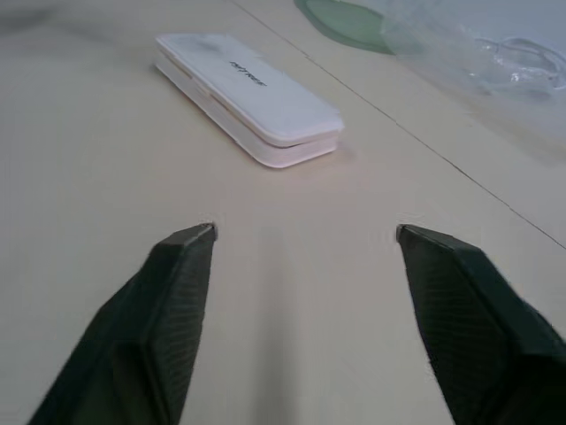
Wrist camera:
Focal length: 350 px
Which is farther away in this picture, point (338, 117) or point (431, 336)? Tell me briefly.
Point (338, 117), by depth.

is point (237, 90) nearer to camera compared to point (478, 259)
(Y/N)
N.

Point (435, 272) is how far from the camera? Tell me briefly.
I'd estimate 7.7 centimeters.

